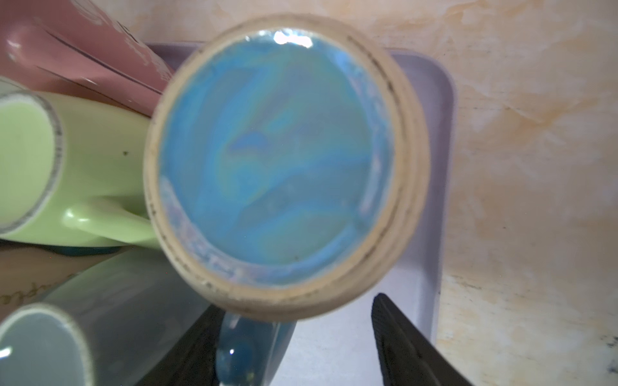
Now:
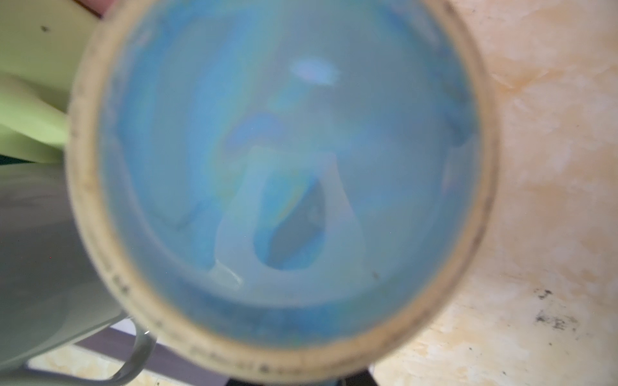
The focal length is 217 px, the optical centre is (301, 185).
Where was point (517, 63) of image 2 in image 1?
[540, 97]
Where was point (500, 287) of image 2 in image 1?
[558, 335]
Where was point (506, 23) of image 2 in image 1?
[523, 59]
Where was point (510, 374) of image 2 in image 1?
out of view
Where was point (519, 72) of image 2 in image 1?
[545, 106]
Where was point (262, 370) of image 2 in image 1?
moved
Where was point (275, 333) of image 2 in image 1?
moved
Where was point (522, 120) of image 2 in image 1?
[555, 153]
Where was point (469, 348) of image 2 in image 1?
out of view
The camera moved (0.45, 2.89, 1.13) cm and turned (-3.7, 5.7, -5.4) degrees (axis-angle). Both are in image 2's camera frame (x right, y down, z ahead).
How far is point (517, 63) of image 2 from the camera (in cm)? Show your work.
Same point in image 1: (540, 97)
Lens distortion: small, but non-square pixels can throw off triangulation
Estimated depth ≈ 15.6 cm
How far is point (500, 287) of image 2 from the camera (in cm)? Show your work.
Same point in image 1: (558, 335)
Lens distortion: small, but non-square pixels can throw off triangulation
Estimated depth ≈ 14.9 cm
